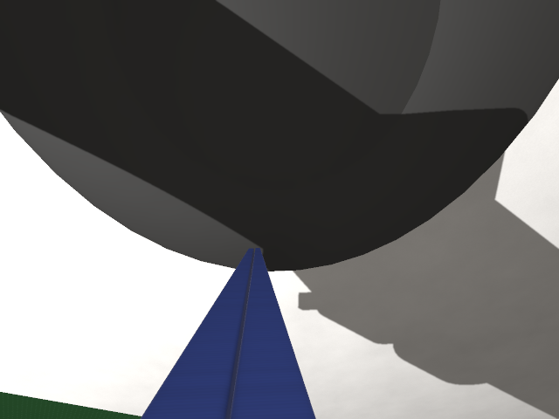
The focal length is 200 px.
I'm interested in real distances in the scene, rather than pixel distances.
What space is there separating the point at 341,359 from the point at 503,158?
19.5 cm

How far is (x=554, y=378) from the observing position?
21.4cm

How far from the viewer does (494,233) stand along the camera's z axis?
12.3 centimetres

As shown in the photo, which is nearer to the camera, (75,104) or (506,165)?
(75,104)

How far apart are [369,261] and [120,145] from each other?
0.490ft

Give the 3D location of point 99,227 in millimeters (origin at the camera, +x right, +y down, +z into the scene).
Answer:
(-104, 10, 113)

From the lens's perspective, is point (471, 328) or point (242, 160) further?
point (471, 328)

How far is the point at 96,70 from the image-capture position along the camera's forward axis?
74 mm

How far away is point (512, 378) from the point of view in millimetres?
212

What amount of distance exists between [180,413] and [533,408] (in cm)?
45.7

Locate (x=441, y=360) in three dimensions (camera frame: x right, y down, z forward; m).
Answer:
(0.157, 0.147, 0.191)

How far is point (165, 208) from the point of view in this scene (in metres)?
0.096

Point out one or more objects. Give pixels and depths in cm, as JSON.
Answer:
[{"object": "plate", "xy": [273, 113], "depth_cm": 8.5}]

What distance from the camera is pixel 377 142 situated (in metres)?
0.092

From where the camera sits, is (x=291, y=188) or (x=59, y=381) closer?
(x=291, y=188)

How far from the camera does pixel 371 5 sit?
71 mm

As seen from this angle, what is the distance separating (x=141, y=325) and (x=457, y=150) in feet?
0.752

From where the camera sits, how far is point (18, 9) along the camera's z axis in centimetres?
6.3
